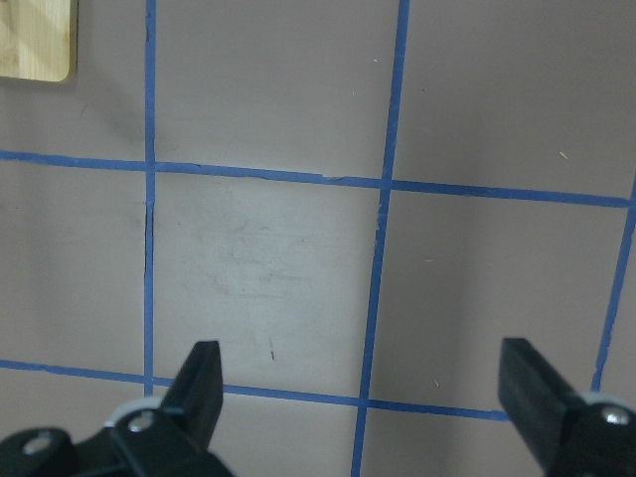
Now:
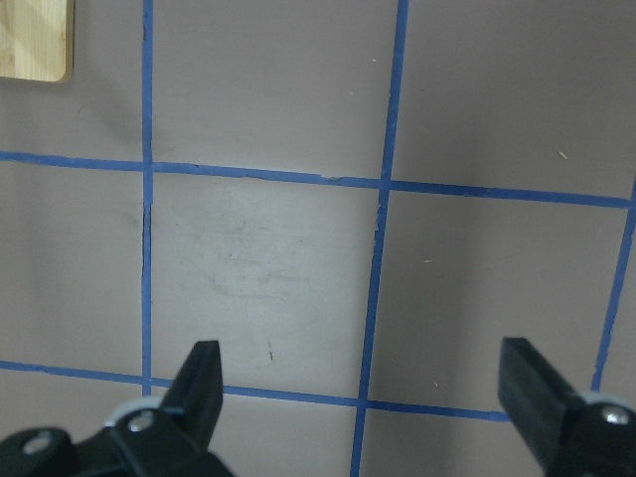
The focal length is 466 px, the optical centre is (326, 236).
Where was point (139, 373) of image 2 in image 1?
[141, 372]
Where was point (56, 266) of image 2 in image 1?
[58, 266]
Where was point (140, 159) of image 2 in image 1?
[143, 159]
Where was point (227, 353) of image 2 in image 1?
[228, 352]
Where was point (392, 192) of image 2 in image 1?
[393, 192]
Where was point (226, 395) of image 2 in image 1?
[227, 394]
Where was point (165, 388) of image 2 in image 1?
[166, 387]
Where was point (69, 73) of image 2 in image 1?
[72, 73]
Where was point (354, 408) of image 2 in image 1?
[355, 408]
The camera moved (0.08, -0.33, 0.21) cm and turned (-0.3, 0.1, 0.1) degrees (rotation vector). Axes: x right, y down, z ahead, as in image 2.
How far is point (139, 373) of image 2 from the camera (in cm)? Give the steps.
Same point in image 1: (141, 372)
Lens distortion: small
Without the rotation = (141, 372) rotated by (0.3, -0.1, -0.1) degrees = (141, 370)
Disparity in y = 370 - 373 = -3 px, too small to triangulate
Depth by eye ≈ 51.2 cm
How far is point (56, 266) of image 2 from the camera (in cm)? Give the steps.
Same point in image 1: (58, 266)
Lens distortion: small
Without the rotation = (58, 266) rotated by (0.3, -0.1, -0.1) degrees = (57, 264)
Disparity in y = 264 - 266 = -2 px, too small to triangulate
Depth by eye ≈ 49.4 cm
